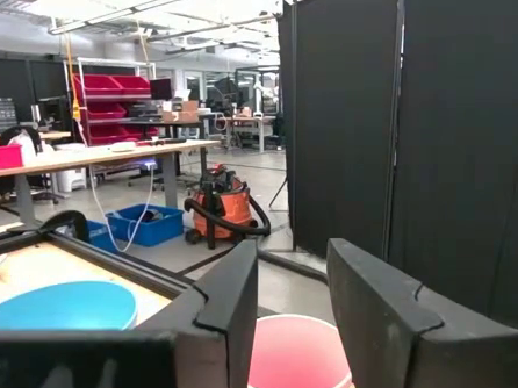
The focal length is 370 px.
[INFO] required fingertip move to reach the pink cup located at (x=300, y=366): 21 mm right / 150 mm down / 102 mm forward
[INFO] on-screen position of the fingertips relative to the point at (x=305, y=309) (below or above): above
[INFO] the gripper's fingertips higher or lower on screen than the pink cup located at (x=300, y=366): higher
